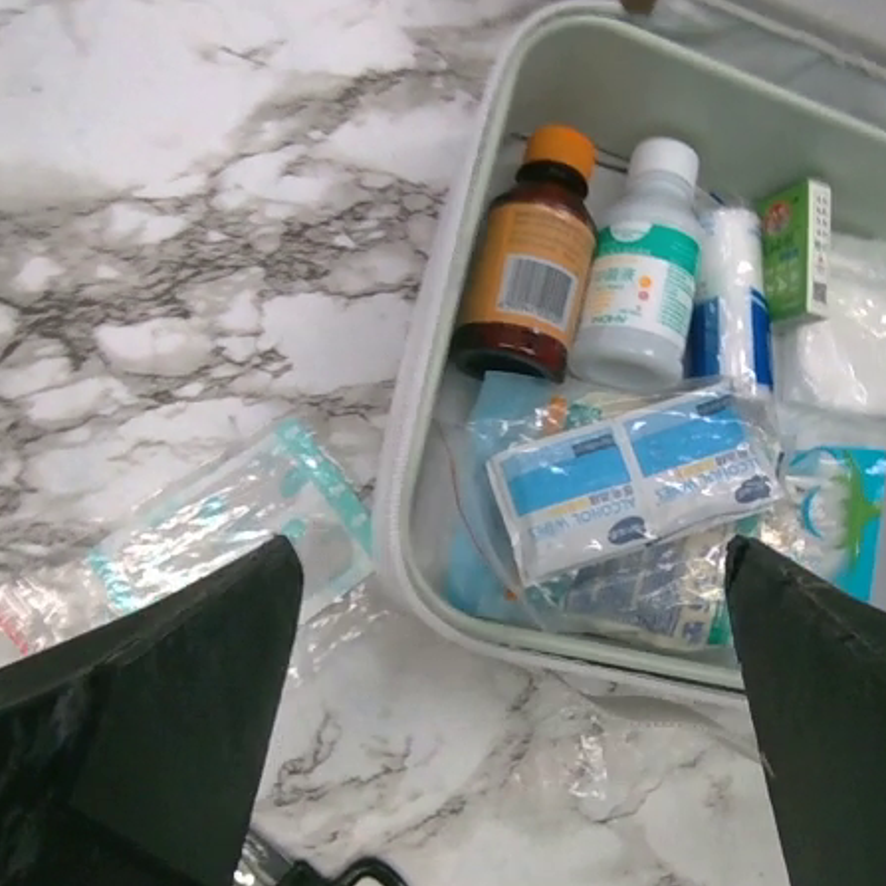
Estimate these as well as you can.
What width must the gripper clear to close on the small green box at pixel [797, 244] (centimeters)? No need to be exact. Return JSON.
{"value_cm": 3}
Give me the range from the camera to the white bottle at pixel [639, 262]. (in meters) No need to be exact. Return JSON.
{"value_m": 0.29}
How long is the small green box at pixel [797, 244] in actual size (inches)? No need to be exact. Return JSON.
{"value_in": 2}
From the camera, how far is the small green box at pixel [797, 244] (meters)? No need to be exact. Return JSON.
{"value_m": 0.32}
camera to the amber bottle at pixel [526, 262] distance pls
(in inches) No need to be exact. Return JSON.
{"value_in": 11}
